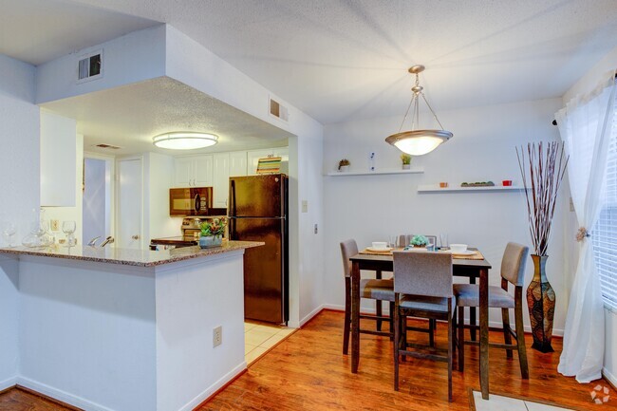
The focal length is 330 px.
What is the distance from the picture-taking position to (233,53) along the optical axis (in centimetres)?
229

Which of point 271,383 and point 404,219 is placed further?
point 404,219

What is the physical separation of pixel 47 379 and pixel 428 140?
3.22 m

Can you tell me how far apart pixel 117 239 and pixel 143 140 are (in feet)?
5.83

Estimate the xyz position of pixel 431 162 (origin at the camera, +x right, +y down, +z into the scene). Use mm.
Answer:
(1391, -483, 3684)

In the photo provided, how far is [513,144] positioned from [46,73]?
4201 mm

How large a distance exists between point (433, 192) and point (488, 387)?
6.65 feet

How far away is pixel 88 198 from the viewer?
468 cm

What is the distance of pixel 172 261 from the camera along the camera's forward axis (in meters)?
1.78

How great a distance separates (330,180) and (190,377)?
273 centimetres

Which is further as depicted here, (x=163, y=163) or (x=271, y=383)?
(x=163, y=163)

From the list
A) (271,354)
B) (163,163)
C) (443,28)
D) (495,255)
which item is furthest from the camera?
(163,163)

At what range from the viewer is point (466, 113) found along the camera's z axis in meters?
3.56

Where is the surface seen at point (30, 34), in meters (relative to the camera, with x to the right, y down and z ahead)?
(-1.73, -1.06, 2.02)

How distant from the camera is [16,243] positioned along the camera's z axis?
2.38 m

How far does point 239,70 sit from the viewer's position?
2561 millimetres

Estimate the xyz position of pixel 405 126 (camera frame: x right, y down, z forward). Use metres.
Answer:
(1.15, -0.93, 3.85)

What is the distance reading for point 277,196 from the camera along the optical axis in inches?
138

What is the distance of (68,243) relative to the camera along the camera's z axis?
249 cm

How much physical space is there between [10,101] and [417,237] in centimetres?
336

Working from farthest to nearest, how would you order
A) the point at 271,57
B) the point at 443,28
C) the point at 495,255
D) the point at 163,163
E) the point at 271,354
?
the point at 163,163
the point at 495,255
the point at 271,354
the point at 271,57
the point at 443,28

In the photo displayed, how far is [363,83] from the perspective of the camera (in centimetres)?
283

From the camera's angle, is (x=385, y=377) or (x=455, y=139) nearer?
(x=385, y=377)
